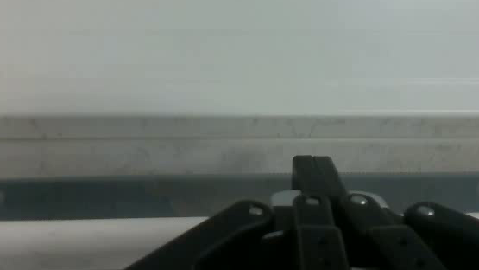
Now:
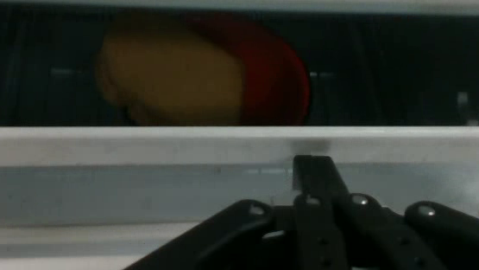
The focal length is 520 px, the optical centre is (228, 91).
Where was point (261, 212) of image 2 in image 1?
on the gripper
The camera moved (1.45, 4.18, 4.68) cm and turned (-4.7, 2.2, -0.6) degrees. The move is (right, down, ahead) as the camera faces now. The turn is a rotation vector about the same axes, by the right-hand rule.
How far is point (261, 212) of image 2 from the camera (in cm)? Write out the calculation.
Match in image 1: it moves with the camera, so can't triangulate
Estimated depth ≈ 13.2 cm
